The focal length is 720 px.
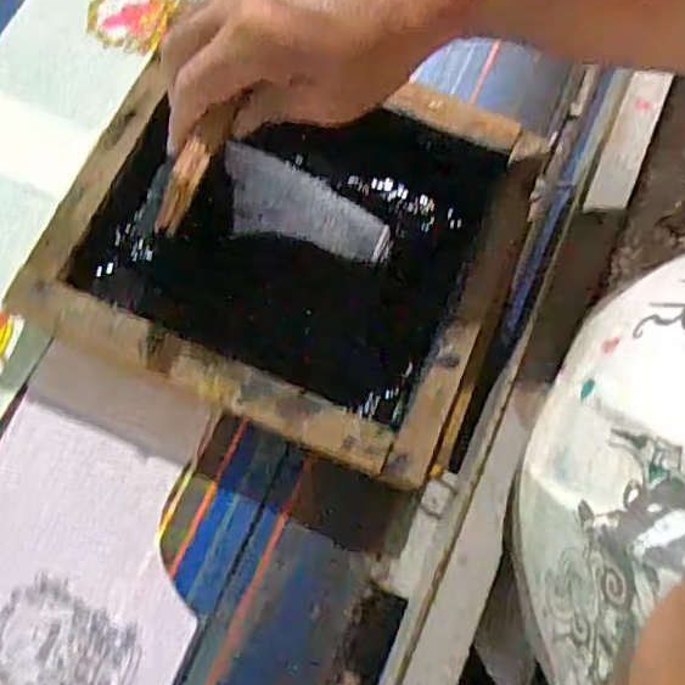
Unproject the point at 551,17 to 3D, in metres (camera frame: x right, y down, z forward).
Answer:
(0.102, -0.160, 0.348)

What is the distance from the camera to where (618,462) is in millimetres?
339

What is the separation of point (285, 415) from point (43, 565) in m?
0.166

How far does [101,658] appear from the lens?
0.408 meters

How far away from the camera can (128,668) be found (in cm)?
40.8

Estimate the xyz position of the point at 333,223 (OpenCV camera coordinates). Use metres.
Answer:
(-0.006, -0.081, 0.480)

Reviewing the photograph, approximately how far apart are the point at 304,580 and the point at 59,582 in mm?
142

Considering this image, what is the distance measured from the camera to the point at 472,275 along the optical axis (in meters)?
0.482

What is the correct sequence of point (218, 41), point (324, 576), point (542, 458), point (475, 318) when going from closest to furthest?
point (218, 41)
point (542, 458)
point (324, 576)
point (475, 318)

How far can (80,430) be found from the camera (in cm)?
44.0

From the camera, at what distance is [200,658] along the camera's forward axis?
16.28 inches

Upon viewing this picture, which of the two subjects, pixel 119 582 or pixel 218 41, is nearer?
pixel 218 41

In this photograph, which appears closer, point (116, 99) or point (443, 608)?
point (443, 608)

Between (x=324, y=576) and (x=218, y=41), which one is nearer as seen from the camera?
(x=218, y=41)

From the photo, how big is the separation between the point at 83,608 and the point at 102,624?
1.4 cm

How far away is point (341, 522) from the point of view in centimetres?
44.2

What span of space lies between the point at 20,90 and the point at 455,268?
0.340 m

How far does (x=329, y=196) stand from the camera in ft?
1.559

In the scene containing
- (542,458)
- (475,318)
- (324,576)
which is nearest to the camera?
(542,458)

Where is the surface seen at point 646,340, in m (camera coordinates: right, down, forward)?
(0.147, -0.002, 0.358)

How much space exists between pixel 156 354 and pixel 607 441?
0.802 ft

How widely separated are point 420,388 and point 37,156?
31.4 centimetres

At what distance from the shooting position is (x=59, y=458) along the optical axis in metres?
0.435
